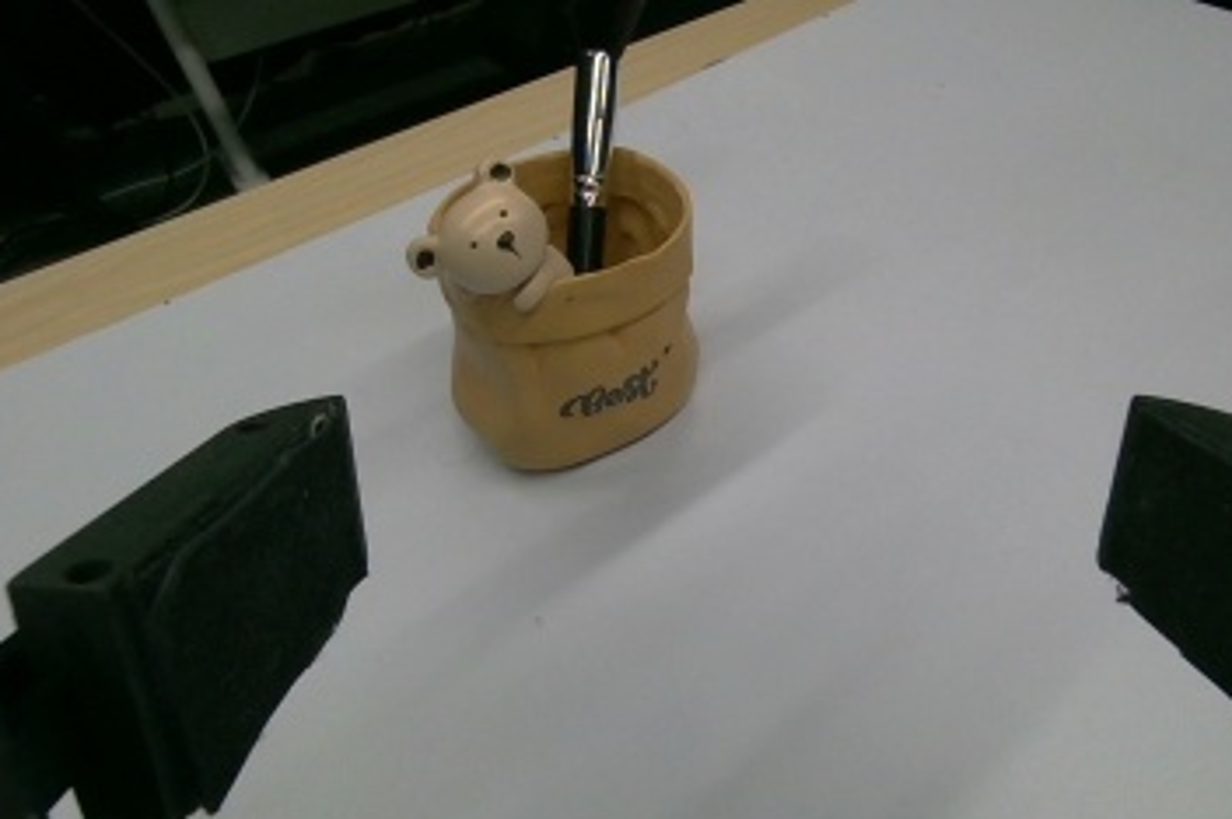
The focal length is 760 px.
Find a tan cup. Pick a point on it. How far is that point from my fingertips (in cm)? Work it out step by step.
Where the fingertips would meet: at (744, 470), depth ≈ 11.4 cm
Tan cup: at (572, 372), depth ≈ 22.4 cm
Forward = object depth − fingertip depth = 22.4 − 11.4 = 11.0 cm
Right of the fingertips ≈ -4.1 cm
Down from the fingertips ≈ -2.2 cm
Straight-line distance = √(forward² + right² + down²) = √(11.0² + (-4.1)² + (-2.2)²) = 11.9 cm
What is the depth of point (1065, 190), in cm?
34.8
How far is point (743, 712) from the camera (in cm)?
19.8
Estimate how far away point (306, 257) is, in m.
0.340
